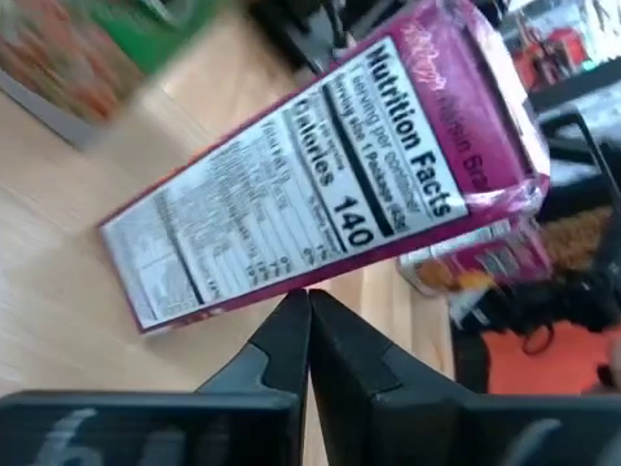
The surface at (312, 139) — depth, in inches? Roughly is fine. Write numbers in words. -> four inches
Estimate the camera's range to the surface at (31, 31). Report lengths in inches. Roughly is fine. Write numbers in words. -> four inches
Need the closer of the surface at (585, 163) and the surface at (43, 109) to the camera. -> the surface at (43, 109)
What depth does the camera see the surface at (35, 227) at, in inches? Roughly is fine. Write numbers in words. -> five inches
Please verify whether the lens is less than 3 inches from the surface at (245, 232). Write 1 for yes and 0 for no. -> 0
Please tell me the depth of the surface at (1, 240) as seen from the camera. Report lengths in inches. Roughly is fine. Write numbers in words. -> four inches
